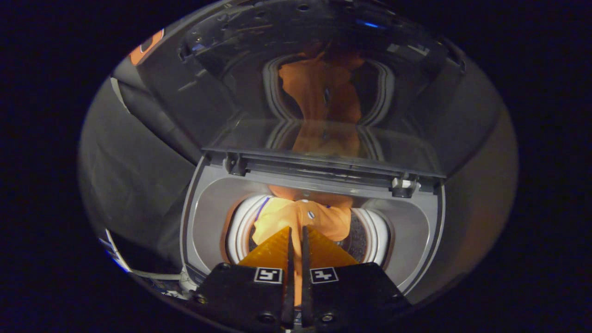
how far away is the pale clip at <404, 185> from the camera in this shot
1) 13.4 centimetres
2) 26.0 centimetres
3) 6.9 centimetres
1)
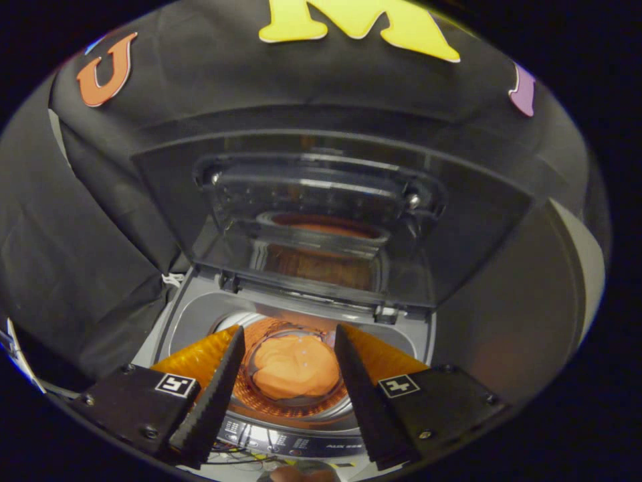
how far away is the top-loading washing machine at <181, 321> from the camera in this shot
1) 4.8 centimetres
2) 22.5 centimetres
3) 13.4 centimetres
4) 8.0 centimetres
2)
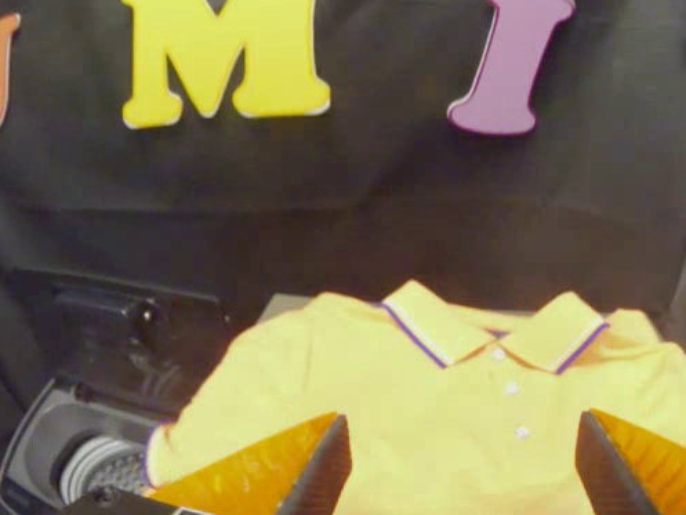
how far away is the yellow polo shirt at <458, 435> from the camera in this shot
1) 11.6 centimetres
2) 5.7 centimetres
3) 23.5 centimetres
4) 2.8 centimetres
3)
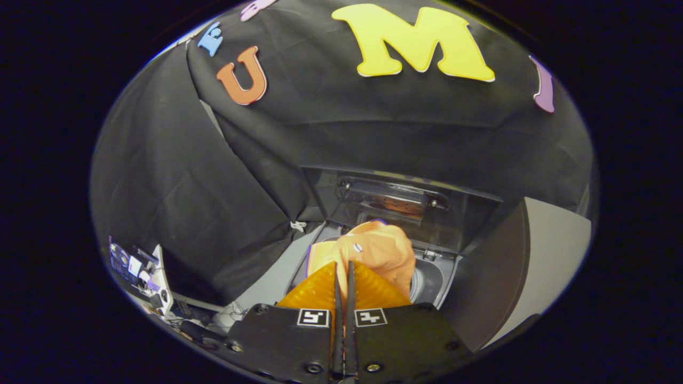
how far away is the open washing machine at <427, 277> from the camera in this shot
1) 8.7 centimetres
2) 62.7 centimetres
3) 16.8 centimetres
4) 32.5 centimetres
4)
